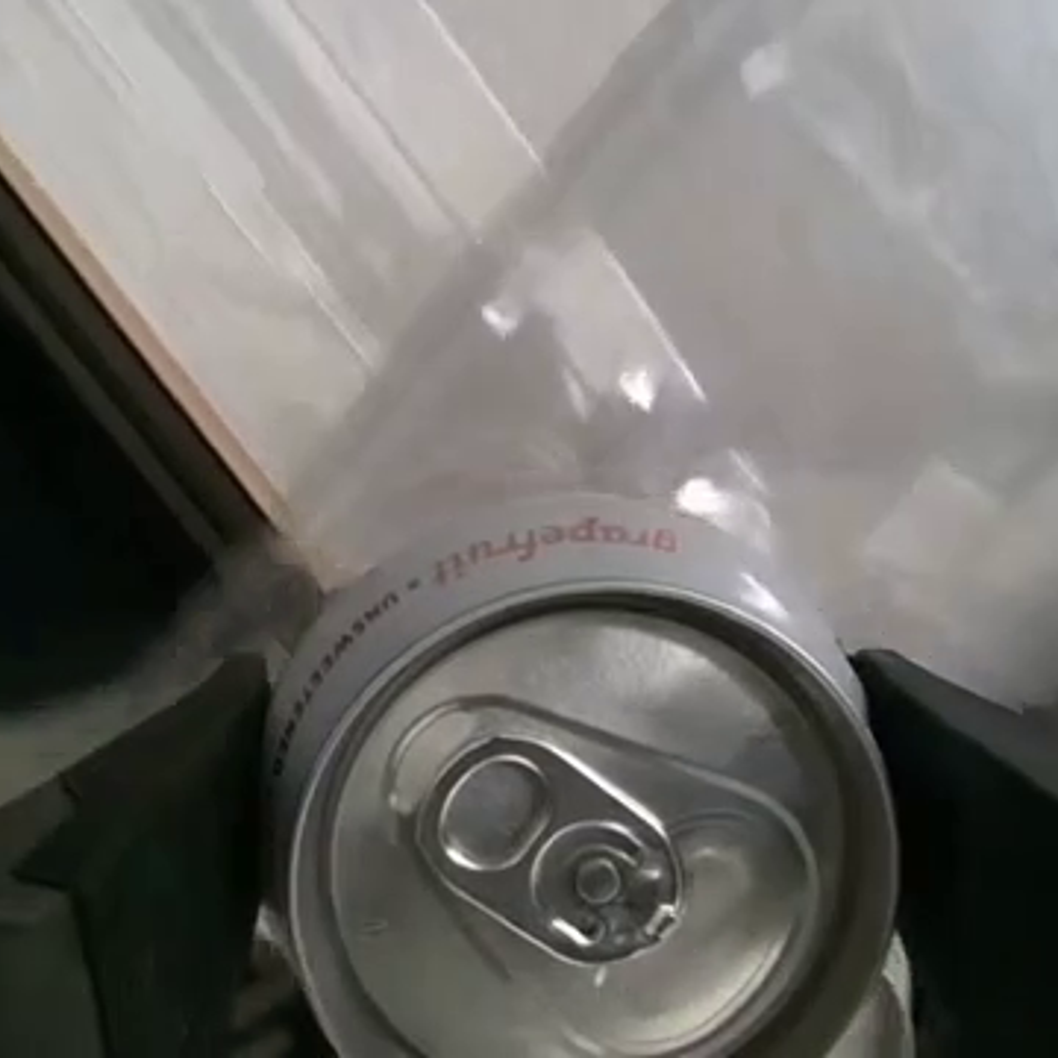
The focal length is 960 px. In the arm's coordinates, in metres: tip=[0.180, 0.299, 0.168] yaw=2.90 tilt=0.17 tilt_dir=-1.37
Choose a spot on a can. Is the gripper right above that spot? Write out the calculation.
Can: pixel (586, 827)
Spot straight below the gripper: (565, 697)
Offset right in the image ≈ 0.001 m
Offset up in the image ≈ -0.002 m
Image right, in the arm's axes = (cos(yaw), sin(yaw)) = (cos(2.90), sin(2.90)) = (-0.971, 0.239)
Image up, in the arm's axes = (-sin(yaw), cos(yaw)) = (-0.239, -0.971)
Move = offset right * image right + offset up * image up = 0.001 * (-0.971, 0.239) + (-0.002) * (-0.239, -0.971) = (0.000, 0.002) m
Target = tip + move = (0.180, 0.299) + (0.000, 0.002) = (0.180, 0.301) m
Length of the move = sqrt(0.000^2 + 0.002^2) = 0.002 m
Lined up (within 0.02 m)? 0.002 < 0.02, so yes
